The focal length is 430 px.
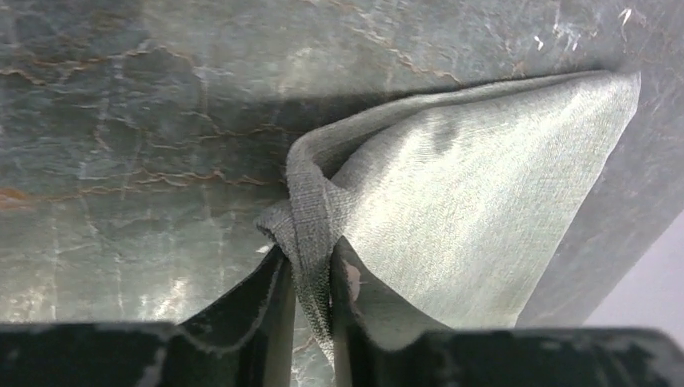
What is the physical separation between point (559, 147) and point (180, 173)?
0.205 m

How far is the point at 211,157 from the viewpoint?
0.128m

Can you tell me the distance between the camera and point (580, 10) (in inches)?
7.99

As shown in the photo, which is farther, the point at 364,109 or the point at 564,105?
the point at 564,105

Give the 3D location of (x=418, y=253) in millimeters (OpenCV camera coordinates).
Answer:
(39, 31, 224)

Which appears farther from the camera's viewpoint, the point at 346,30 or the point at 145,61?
the point at 346,30

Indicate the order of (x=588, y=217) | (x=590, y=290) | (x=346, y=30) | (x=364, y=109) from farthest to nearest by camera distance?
(x=590, y=290), (x=588, y=217), (x=364, y=109), (x=346, y=30)

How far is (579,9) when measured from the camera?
20.1 cm

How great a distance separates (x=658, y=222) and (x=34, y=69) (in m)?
0.727

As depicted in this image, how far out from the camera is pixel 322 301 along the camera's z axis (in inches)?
5.12

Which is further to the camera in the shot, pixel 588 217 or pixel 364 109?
pixel 588 217

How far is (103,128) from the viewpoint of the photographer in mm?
104

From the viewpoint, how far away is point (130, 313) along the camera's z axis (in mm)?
142

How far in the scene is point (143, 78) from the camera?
0.103 m

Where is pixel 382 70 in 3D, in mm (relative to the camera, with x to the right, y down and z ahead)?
(14, -42, 149)

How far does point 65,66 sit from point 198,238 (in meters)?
0.067

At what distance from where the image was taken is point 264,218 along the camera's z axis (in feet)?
0.448

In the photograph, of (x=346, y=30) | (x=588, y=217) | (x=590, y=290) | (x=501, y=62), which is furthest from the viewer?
(x=590, y=290)

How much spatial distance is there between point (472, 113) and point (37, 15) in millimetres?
152

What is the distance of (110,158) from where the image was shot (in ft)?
0.358

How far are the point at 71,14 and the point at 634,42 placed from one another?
11.13 inches

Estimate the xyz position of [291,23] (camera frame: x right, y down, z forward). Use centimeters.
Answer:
(-1.4, -4.7, 11.9)

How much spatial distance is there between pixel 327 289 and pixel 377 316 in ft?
0.163
